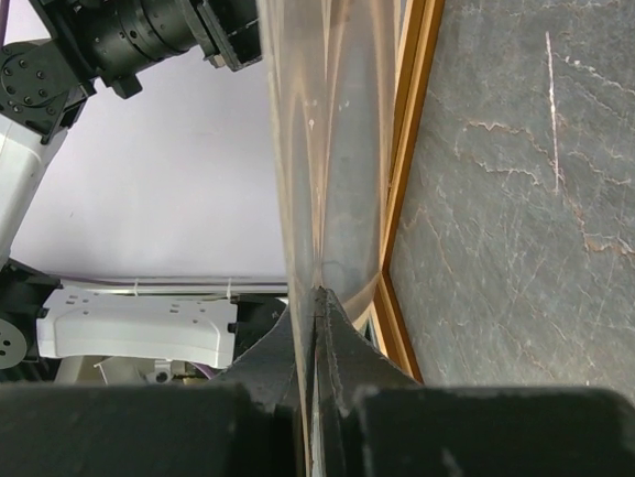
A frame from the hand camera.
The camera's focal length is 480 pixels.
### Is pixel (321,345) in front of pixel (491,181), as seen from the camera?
yes

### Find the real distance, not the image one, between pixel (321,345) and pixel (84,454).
0.068m

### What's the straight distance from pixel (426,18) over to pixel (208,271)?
0.667m

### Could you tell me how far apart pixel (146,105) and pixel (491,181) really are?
0.546m

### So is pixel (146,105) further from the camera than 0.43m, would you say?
yes

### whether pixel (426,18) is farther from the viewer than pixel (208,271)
no

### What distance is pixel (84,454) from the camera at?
0.031m

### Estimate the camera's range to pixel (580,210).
0.181m

